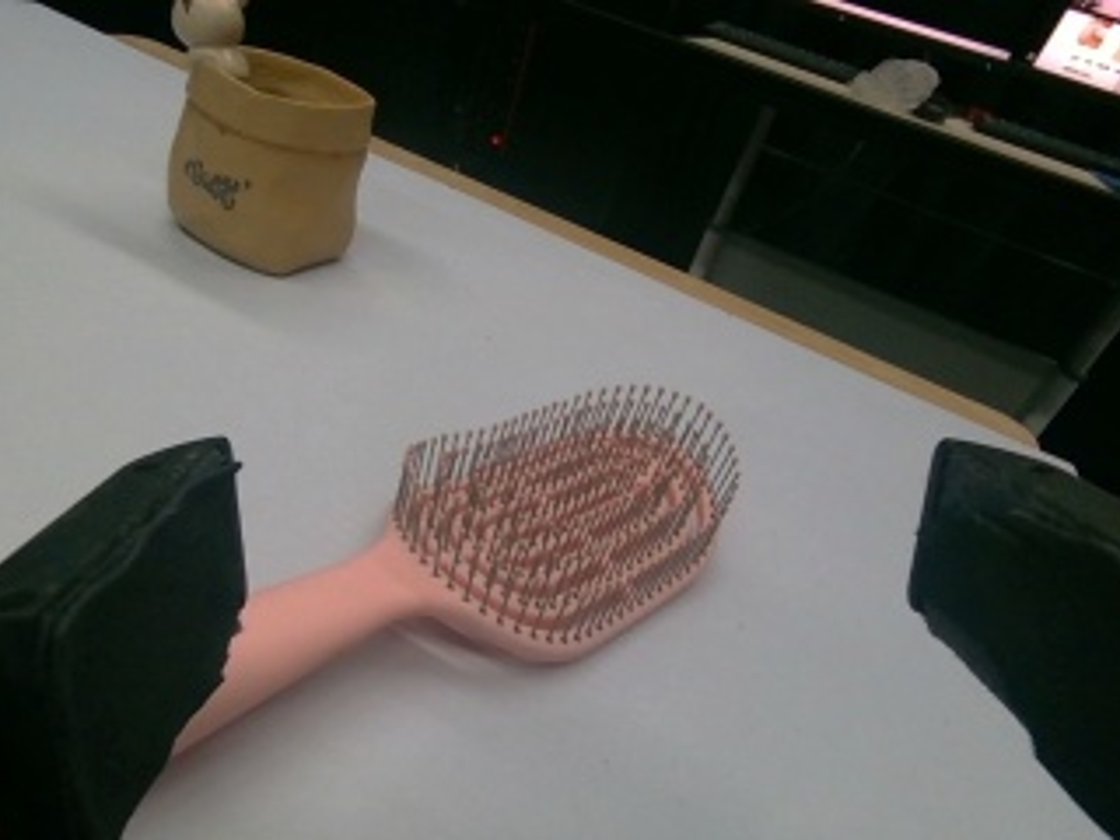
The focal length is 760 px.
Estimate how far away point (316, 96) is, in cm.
34.6
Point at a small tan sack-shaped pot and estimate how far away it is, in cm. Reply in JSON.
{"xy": [278, 127], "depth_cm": 30.0}
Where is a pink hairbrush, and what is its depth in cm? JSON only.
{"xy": [558, 505], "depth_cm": 23.8}
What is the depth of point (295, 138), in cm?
30.5
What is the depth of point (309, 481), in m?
0.233
